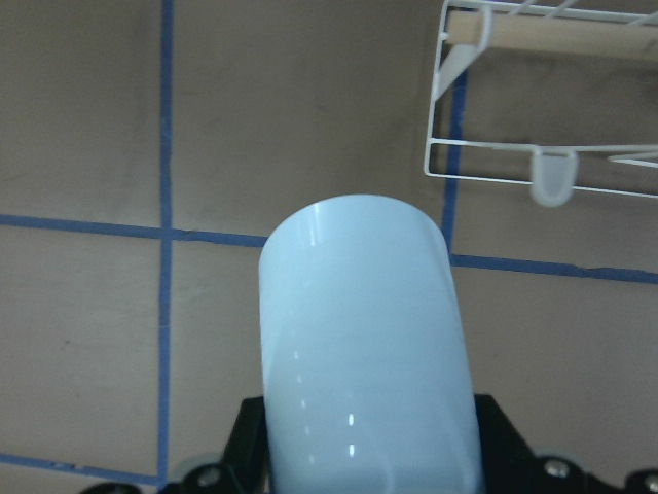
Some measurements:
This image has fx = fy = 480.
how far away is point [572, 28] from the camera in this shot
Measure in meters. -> Roughly 0.199 m.
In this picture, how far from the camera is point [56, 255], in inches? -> 16.9 in, roughly.
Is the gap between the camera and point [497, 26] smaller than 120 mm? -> No
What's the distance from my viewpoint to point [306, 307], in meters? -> Looks like 0.141 m.
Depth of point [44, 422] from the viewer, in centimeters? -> Depth: 45.7 cm.
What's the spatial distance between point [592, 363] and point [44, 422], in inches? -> Close to 19.7 in.
